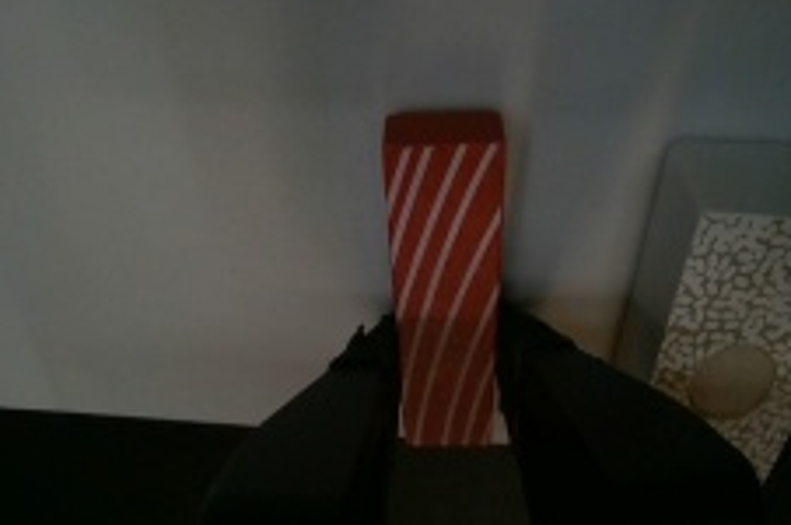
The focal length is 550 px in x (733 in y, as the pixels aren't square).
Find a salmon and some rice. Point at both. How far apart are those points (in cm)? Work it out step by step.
Salmon: at (449, 260), depth ≈ 12.1 cm
Rice: at (754, 306), depth ≈ 11.1 cm
Offset across the image ≈ 6.2 cm
Depth offset = 12.1 - 11.1 = 1.0 cm
Straight-line distance = √(offset across the image² + depth offset²) = √(6.2² + 1.0²) = 6.3 cm
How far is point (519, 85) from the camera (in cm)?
11.4
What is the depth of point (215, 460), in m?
0.183
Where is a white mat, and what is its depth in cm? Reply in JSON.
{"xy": [285, 33], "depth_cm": 11.4}
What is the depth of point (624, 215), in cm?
12.5
